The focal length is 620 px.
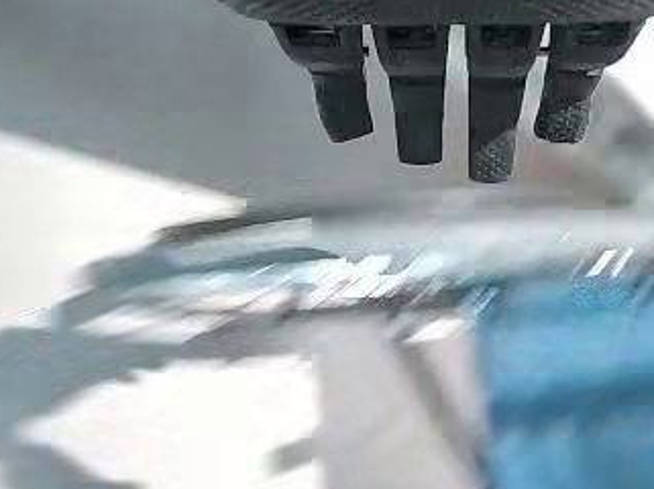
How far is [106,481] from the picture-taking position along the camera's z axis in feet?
2.244

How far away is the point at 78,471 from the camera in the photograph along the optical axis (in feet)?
2.205

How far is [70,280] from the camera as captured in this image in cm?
68.4

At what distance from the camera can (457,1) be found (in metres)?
0.081

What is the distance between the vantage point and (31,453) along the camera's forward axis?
652mm

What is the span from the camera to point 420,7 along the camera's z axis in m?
0.085
